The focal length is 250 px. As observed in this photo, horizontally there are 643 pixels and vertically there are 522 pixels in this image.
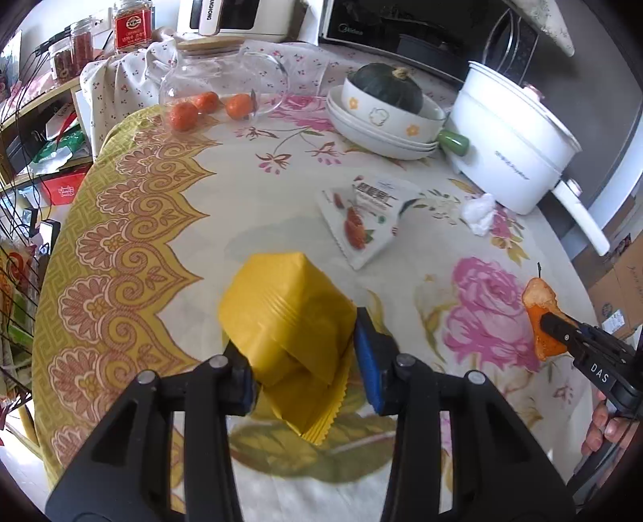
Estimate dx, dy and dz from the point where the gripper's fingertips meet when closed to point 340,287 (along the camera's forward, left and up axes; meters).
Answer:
(0.047, -0.022, 0.009)

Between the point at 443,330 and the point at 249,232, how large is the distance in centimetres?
17.4

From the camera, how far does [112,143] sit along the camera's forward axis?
0.778ft

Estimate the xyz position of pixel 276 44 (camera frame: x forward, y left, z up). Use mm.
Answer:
(304, 57, 351)

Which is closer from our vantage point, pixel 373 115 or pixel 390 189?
pixel 390 189

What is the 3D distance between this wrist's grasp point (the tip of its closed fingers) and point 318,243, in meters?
0.079

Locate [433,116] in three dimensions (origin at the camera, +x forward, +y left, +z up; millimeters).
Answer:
(282, -176, 194)

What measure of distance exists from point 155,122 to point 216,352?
1.085 feet

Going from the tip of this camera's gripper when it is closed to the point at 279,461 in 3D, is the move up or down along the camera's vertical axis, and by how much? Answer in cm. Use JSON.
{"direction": "down", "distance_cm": 8.4}

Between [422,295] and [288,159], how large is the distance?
7.63 inches

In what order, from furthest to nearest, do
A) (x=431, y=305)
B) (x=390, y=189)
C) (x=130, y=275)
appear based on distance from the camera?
(x=390, y=189)
(x=431, y=305)
(x=130, y=275)

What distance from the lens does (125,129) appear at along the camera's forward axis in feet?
0.840

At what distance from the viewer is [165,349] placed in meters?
0.127

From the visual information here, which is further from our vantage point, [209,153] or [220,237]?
[209,153]

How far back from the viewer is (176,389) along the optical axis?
0.064 meters

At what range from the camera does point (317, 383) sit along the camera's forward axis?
8.8cm

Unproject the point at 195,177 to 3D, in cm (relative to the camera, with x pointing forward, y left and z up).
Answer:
(21.9, 11.4, 7.4)

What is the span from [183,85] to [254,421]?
12.87 inches

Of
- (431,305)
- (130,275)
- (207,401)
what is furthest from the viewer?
(431,305)

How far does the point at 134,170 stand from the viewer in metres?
0.214

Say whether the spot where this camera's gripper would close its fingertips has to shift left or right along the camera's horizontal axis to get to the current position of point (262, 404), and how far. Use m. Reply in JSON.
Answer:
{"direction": "left", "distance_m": 0.027}

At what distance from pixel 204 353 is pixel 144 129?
1.037 ft

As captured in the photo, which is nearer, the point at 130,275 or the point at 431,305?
the point at 130,275

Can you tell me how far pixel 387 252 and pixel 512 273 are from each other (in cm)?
17.6

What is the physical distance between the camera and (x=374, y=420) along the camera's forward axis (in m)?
0.124

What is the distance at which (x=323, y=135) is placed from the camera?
0.995 ft

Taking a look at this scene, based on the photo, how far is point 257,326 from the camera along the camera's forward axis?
83 mm
